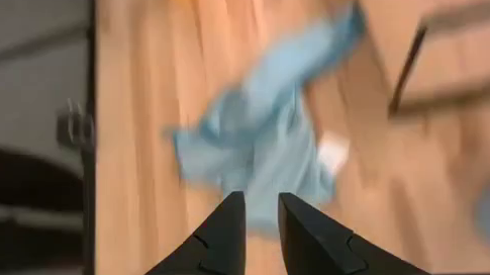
> How much does the wrist need to advance for the fingertips to be even with the cloth near 247,151?
About 28.4 cm along the axis.
